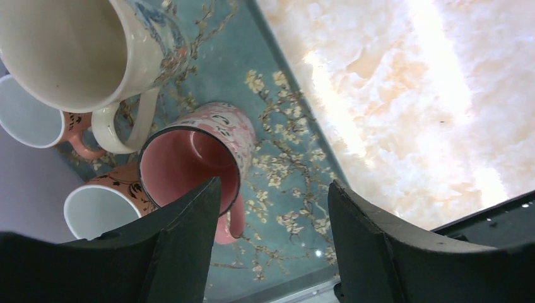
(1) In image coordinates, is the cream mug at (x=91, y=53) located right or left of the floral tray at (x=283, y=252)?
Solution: Left
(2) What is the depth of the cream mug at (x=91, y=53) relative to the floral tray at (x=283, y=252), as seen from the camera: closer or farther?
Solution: Closer
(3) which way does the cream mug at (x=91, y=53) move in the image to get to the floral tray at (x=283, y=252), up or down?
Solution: Down
